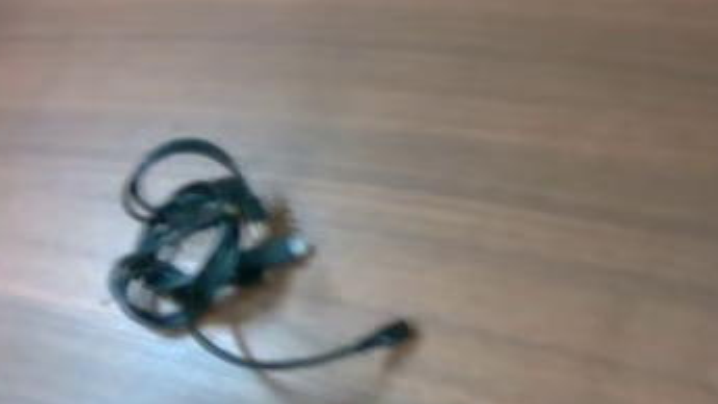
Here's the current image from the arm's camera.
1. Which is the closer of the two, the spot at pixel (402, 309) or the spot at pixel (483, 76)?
the spot at pixel (402, 309)
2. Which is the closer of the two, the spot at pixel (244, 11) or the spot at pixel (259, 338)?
the spot at pixel (259, 338)
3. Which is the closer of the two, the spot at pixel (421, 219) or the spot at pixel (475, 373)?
the spot at pixel (475, 373)
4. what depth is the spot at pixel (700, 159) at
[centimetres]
45.4 centimeters
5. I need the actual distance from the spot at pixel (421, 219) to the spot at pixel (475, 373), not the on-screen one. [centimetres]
12.3 centimeters
